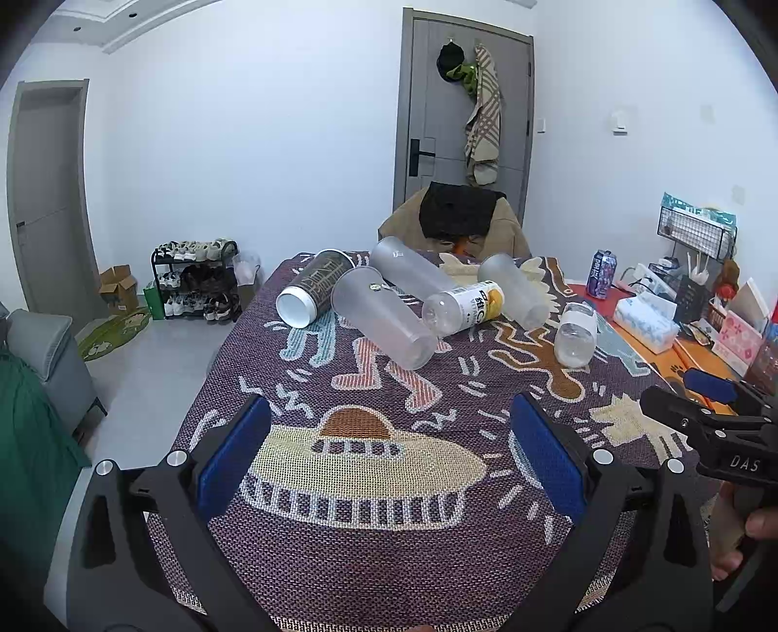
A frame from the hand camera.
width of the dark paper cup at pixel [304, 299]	0.065 meters
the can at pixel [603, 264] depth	0.567 meters
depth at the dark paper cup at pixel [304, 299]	0.402 meters
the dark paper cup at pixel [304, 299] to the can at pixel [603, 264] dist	0.652 meters
